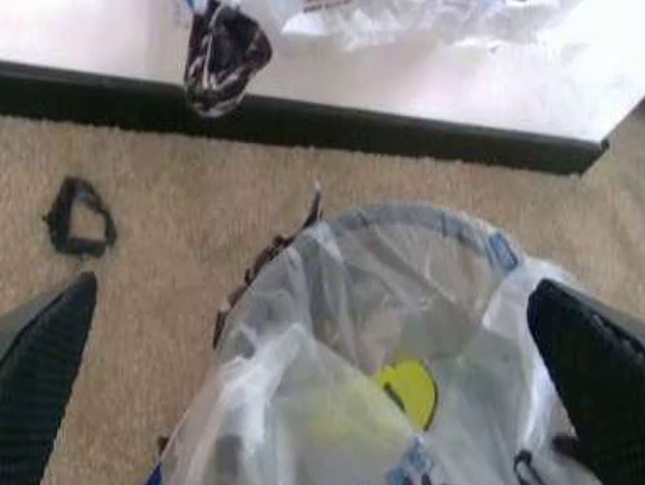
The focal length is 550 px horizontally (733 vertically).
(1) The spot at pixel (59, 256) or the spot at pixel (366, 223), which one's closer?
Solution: The spot at pixel (366, 223).
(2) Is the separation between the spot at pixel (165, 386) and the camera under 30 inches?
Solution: Yes.
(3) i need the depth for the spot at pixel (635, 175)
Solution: 37.0 inches.
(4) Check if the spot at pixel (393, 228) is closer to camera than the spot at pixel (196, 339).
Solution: Yes.
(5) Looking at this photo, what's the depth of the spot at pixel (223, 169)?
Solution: 23.4 inches.
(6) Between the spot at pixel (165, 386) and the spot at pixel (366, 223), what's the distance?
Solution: 10.6 inches.
